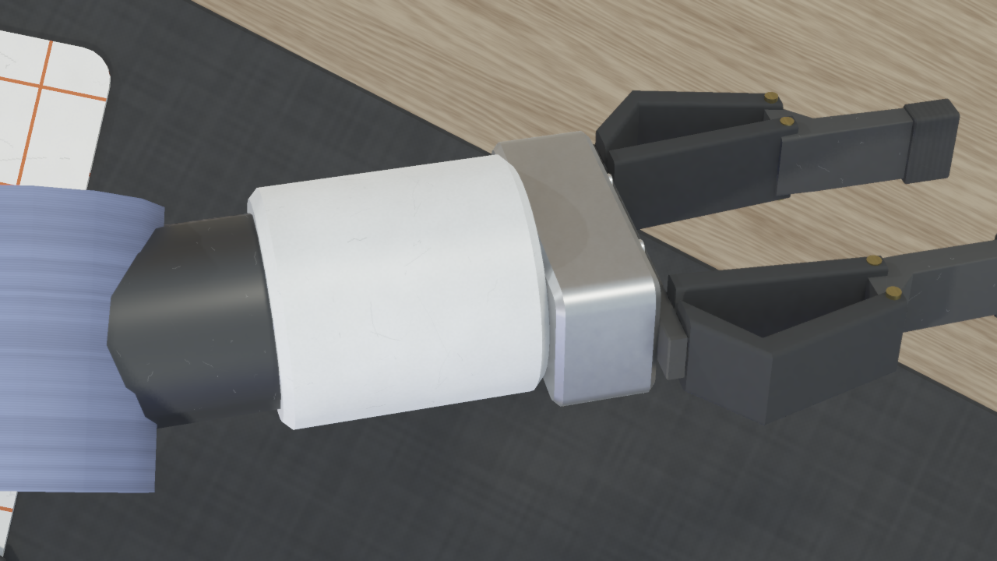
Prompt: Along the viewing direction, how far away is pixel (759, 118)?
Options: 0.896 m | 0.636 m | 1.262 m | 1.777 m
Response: 0.636 m

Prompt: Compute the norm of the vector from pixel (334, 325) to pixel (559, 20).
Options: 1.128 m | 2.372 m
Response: 1.128 m

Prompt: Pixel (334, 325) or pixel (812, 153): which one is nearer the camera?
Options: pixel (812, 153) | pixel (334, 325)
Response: pixel (334, 325)

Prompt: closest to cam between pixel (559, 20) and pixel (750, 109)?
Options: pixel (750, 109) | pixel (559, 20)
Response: pixel (750, 109)

